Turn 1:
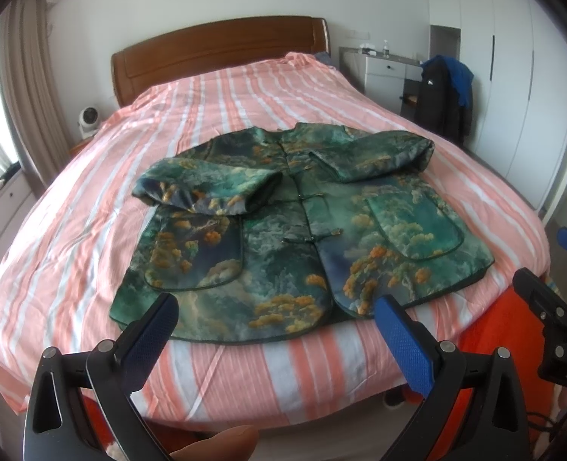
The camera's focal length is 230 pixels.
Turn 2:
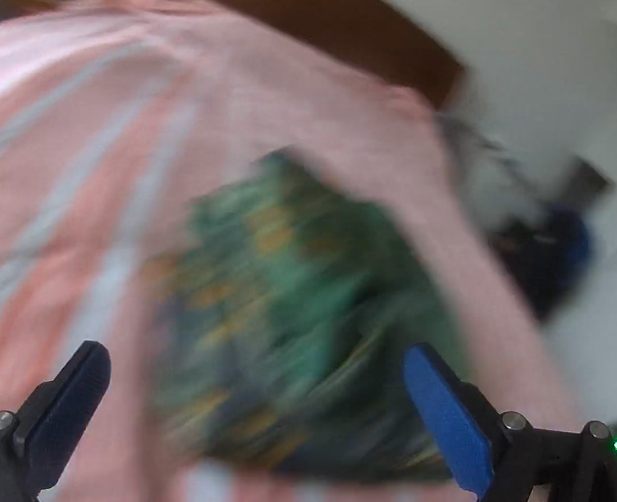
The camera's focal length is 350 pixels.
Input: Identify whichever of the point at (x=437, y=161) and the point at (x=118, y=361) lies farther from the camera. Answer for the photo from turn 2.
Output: The point at (x=437, y=161)
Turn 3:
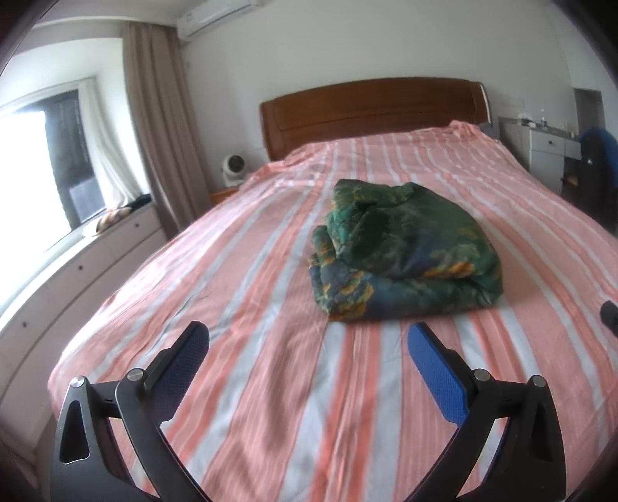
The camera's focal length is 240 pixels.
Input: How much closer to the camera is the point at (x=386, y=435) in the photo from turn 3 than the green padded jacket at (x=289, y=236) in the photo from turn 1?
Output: 0.159m
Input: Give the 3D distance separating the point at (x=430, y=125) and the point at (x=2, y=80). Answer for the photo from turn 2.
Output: 1.869m
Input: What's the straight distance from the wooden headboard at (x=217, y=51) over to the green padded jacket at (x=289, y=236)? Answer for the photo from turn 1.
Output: 1.908m
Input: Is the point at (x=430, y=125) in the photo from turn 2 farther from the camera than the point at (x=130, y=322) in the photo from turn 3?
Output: Yes
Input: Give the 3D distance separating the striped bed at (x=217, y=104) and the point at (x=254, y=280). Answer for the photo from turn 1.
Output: 1.151m
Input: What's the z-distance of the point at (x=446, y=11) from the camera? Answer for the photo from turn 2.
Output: 1.638m
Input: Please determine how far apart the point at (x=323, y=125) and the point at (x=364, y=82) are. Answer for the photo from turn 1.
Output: 1.450m
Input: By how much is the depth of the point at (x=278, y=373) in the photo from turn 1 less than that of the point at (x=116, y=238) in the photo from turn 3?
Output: 1.159m
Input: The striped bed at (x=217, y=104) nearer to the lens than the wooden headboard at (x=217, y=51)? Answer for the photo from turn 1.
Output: Yes
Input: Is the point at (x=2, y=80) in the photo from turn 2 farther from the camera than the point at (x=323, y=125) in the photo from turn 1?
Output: No
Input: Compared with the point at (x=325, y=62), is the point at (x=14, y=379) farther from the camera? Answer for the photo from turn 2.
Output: No
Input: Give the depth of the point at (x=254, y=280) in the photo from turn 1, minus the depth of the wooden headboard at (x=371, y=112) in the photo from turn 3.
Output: -1.247m
